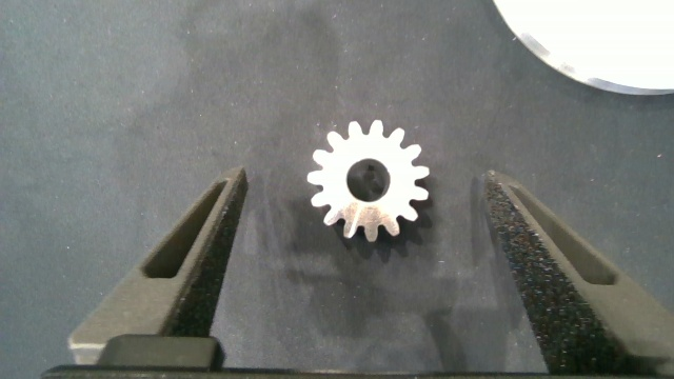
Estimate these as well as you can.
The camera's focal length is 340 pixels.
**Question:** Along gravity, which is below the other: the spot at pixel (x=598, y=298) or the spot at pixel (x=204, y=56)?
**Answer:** spot at pixel (x=204, y=56)

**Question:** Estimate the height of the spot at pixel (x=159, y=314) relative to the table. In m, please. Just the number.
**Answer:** 0.075

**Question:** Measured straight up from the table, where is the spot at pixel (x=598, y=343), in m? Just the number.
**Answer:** 0.072

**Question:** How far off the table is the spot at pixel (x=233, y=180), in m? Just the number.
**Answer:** 0.029

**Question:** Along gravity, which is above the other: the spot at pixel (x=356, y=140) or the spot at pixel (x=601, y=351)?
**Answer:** spot at pixel (x=601, y=351)

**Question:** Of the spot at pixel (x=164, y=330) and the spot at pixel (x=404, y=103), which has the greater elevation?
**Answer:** spot at pixel (x=164, y=330)

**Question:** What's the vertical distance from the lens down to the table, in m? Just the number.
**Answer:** 0.143

